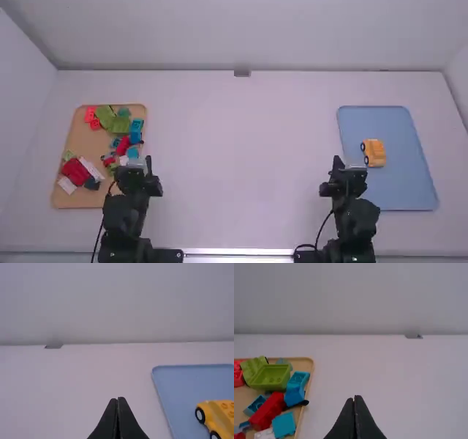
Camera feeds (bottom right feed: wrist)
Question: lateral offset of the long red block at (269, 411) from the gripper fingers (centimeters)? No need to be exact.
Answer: left by 15 centimeters

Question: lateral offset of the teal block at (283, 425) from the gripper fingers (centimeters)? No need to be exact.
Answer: left by 12 centimeters

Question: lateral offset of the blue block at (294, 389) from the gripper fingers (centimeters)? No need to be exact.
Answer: left by 13 centimeters

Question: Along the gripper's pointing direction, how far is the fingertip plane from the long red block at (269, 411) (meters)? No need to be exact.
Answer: about 0.11 meters

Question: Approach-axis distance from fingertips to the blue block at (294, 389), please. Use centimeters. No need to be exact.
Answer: about 16 centimeters

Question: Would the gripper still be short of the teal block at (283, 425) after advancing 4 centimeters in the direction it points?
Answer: yep

